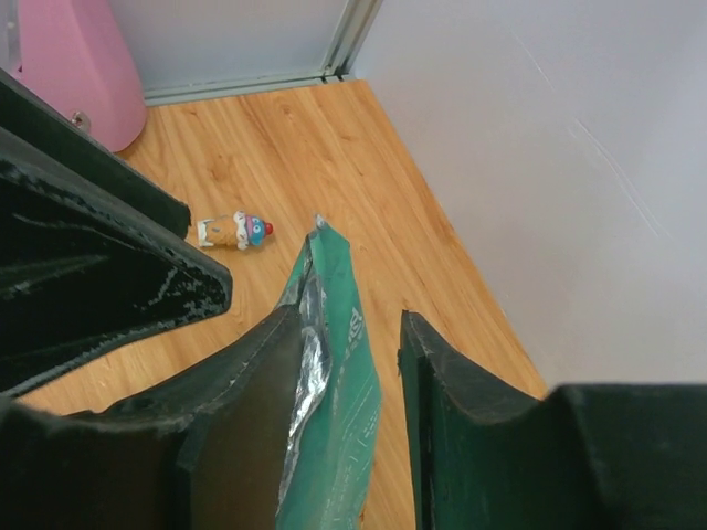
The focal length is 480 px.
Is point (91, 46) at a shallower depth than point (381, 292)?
yes

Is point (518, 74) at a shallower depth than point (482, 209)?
yes

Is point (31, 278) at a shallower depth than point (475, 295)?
yes

